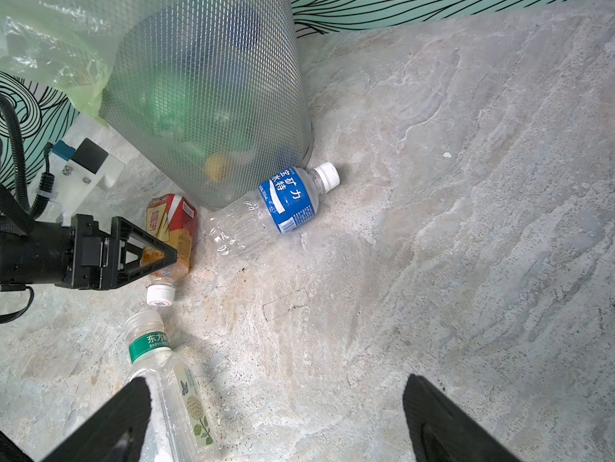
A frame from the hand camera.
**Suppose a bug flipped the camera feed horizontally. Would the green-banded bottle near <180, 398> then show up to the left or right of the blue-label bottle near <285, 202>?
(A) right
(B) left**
A

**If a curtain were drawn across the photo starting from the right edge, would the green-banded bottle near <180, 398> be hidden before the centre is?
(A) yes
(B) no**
B

